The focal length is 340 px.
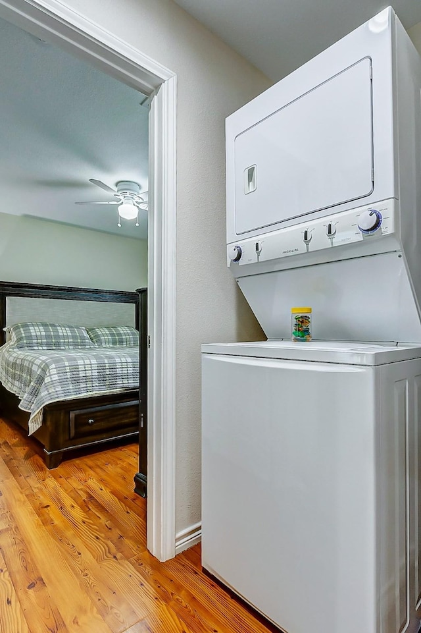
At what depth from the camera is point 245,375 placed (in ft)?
3.78

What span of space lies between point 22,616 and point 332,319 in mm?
1497

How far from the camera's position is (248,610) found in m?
1.16

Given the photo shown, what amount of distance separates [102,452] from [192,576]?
5.48 ft

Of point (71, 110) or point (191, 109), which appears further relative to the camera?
point (71, 110)

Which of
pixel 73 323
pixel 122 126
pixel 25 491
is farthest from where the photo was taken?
pixel 73 323

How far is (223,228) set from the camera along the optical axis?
174cm

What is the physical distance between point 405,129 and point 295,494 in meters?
1.15

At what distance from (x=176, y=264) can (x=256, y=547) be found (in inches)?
43.3

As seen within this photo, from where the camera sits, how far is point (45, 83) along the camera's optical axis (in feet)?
7.05

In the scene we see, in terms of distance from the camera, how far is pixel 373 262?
42.6 inches

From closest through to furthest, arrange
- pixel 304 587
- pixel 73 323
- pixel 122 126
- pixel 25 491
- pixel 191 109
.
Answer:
pixel 304 587, pixel 191 109, pixel 25 491, pixel 122 126, pixel 73 323

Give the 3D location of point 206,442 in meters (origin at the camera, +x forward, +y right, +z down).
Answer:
(1.32, -0.01, 0.49)

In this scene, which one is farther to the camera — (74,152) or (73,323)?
(73,323)

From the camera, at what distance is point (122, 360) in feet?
9.91

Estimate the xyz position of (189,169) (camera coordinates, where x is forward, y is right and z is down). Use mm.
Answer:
(1597, -97, -687)

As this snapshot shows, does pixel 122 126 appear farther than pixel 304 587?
Yes

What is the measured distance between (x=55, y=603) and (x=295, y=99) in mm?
1995

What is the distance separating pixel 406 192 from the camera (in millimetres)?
1036

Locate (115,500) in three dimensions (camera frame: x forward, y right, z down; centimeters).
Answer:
(198, -55, 107)

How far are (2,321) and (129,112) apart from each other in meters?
3.02

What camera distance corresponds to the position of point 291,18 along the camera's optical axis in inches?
65.2

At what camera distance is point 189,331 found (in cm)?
155
